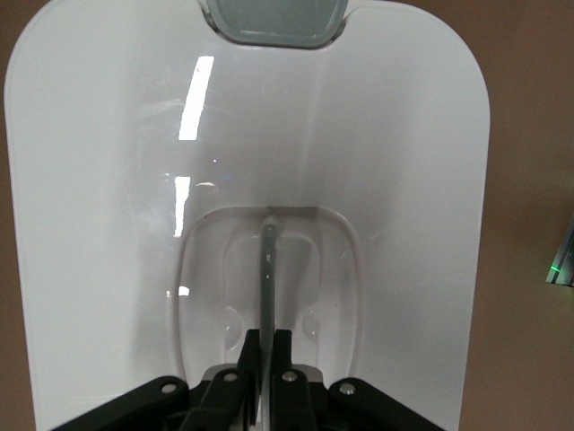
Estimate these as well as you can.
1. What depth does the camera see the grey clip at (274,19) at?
The distance between the camera and the grey clip at (274,19) comes out to 18 centimeters.
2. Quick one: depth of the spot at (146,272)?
Along the camera's viewing axis, the spot at (146,272) is 20 centimeters out.
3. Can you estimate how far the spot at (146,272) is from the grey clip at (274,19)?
distance from the grey clip at (274,19) to the spot at (146,272) is roughly 16 centimeters
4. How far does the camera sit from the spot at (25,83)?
Along the camera's viewing axis, the spot at (25,83) is 17 centimeters out.
